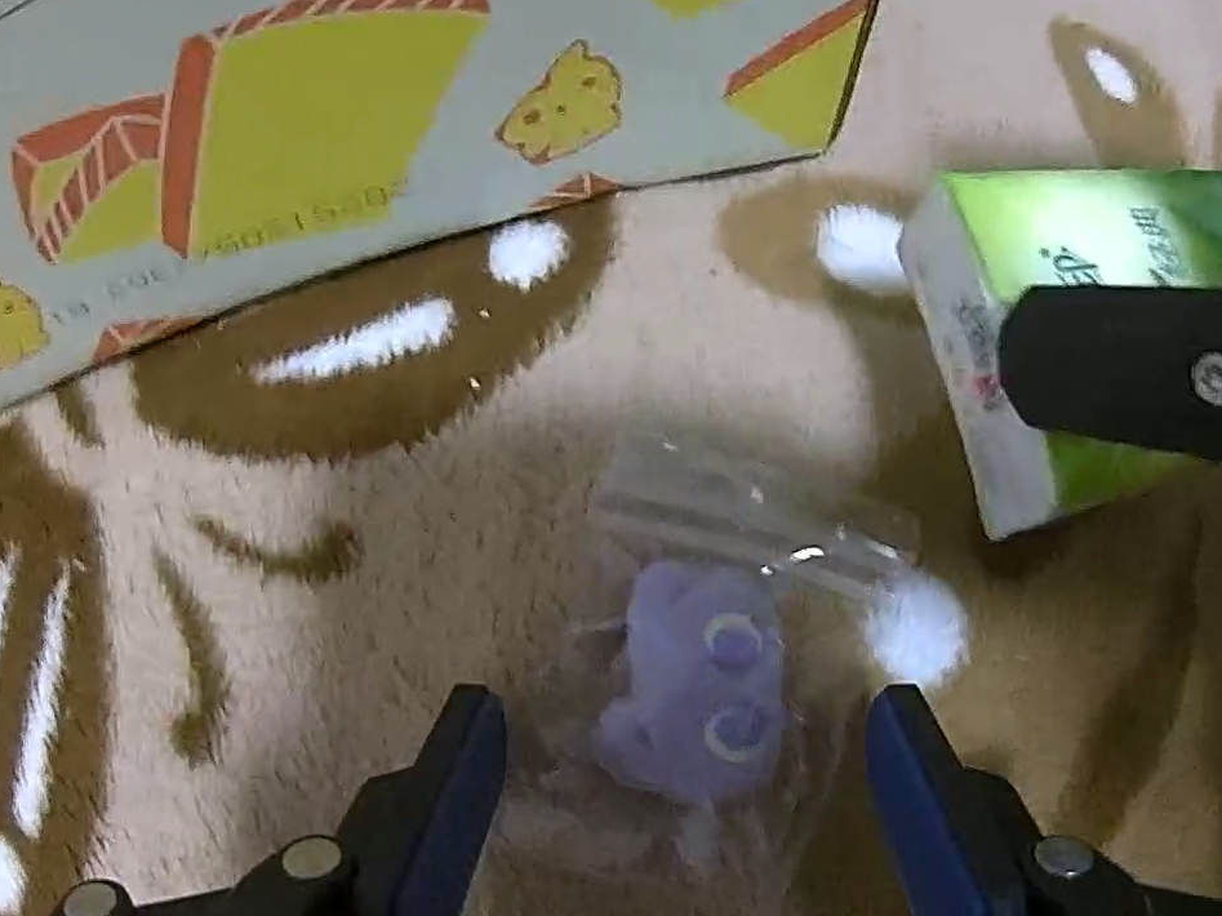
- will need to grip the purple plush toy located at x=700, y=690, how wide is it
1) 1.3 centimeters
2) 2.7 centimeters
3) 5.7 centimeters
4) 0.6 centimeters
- 2
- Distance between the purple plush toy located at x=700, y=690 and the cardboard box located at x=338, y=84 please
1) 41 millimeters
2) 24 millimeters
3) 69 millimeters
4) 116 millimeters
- 4
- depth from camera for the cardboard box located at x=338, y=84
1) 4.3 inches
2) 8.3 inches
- 1
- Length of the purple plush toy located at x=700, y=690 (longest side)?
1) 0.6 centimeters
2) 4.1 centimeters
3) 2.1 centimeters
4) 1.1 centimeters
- 2
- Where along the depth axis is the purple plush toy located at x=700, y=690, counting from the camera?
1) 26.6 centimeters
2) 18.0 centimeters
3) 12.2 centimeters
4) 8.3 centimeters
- 3
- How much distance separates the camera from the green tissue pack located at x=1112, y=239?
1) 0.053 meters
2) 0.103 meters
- 2
